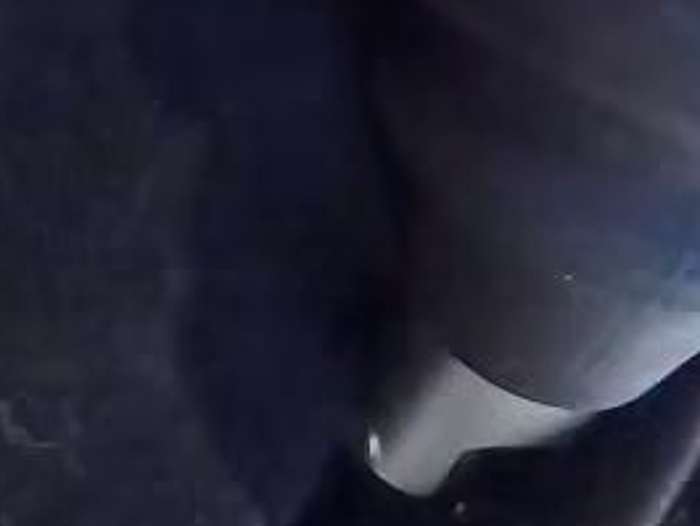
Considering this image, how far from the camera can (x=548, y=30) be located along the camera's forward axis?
0.201ft

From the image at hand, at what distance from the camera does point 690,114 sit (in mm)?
62

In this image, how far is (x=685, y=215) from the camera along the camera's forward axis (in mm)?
63

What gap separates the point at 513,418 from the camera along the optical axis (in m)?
0.077
